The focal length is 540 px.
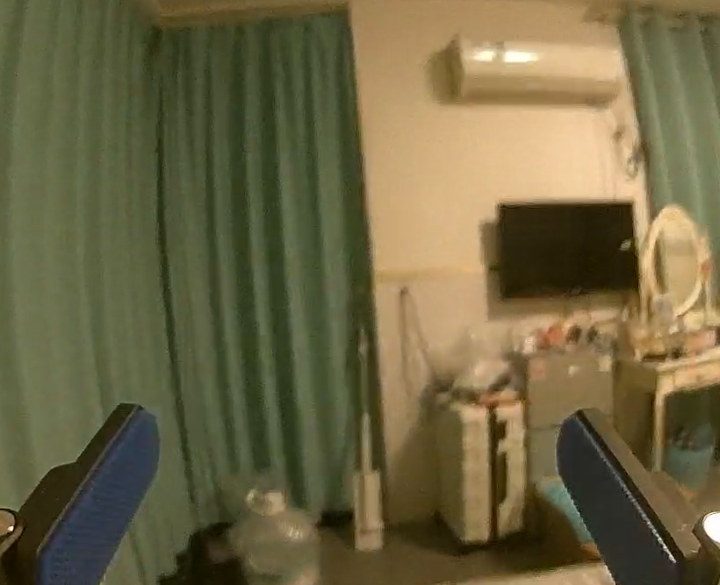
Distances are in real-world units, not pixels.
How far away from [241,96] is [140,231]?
2.636ft

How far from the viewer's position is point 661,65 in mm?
2325

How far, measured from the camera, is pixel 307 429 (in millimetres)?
2276

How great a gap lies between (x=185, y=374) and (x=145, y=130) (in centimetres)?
104.6

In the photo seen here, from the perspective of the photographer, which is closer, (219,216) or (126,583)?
(126,583)

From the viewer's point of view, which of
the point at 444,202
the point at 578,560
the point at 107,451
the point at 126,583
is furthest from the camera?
the point at 444,202

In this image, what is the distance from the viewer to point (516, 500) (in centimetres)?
194.9

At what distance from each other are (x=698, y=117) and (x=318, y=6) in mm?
2047

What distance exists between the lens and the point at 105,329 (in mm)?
1559

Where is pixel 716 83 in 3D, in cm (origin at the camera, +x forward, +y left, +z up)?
(239.6, -201.0, 114.1)

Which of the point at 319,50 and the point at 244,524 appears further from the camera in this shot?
the point at 319,50

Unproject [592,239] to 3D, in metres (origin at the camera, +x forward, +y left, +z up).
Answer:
(2.325, -1.065, 0.233)

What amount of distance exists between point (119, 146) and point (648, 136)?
2.398 metres

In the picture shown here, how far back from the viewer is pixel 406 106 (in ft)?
7.735

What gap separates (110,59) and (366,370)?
161.8 centimetres

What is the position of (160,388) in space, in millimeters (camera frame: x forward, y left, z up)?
(2025, 786, -384)

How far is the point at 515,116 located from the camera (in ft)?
7.780

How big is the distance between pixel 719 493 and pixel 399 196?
6.677 ft

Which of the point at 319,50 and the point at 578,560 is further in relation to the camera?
the point at 319,50

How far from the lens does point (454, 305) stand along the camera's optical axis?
7.665 ft

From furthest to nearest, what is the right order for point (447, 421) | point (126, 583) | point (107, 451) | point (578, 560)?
point (447, 421), point (578, 560), point (126, 583), point (107, 451)

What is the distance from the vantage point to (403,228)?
2.342 m

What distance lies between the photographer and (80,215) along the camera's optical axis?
4.654ft
